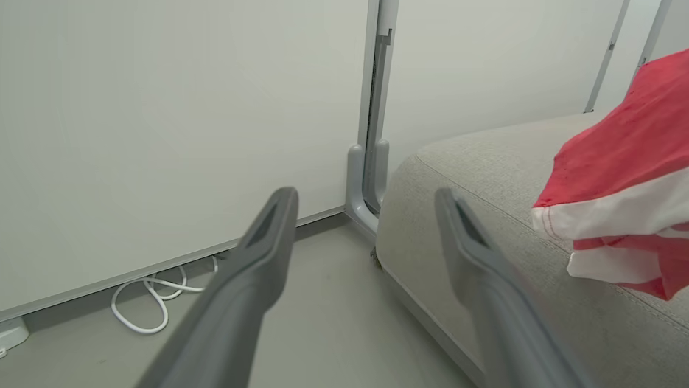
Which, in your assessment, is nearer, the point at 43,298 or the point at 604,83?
the point at 43,298

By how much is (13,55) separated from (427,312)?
672 millimetres

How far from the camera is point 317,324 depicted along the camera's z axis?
27.54 inches

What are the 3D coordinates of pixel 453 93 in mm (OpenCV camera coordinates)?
(293, -271, 933)

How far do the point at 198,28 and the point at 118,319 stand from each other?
21.22 inches

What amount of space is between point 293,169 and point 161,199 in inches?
9.96

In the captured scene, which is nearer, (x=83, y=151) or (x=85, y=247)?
(x=83, y=151)

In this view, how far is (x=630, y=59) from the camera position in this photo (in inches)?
47.60

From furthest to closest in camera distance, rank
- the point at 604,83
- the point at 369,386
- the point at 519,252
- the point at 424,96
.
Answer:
the point at 604,83
the point at 424,96
the point at 369,386
the point at 519,252

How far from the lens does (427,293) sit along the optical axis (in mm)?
561

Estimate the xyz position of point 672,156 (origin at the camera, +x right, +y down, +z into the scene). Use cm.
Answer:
(15.7, -1.7, 15.5)

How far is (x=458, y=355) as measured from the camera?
0.54m

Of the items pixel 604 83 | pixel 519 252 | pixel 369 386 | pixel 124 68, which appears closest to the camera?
pixel 519 252

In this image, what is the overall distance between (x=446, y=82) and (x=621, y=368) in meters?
0.74

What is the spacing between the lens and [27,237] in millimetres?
579

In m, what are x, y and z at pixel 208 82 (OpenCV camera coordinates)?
(-0.225, -0.185, 0.609)

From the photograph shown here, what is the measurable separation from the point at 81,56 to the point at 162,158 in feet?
0.61

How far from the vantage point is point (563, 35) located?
3.493 ft

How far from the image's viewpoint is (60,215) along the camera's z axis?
588 mm

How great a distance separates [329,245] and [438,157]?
0.42 metres

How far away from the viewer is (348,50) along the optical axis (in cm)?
71.6

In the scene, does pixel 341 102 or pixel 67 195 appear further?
pixel 341 102

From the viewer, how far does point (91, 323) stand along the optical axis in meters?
0.69
